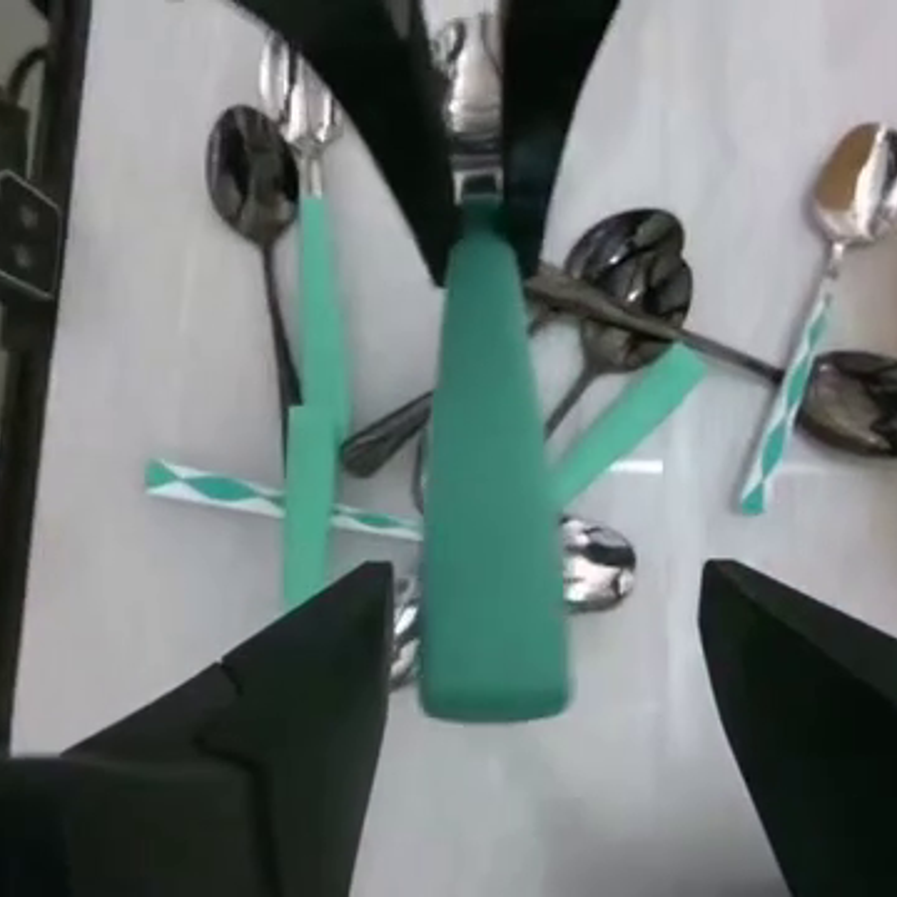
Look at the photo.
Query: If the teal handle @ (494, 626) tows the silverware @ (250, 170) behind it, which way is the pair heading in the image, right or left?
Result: Right
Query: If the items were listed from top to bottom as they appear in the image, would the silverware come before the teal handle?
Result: Yes
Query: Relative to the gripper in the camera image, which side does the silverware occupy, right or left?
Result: Left
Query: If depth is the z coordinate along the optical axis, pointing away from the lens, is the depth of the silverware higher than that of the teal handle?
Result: Yes
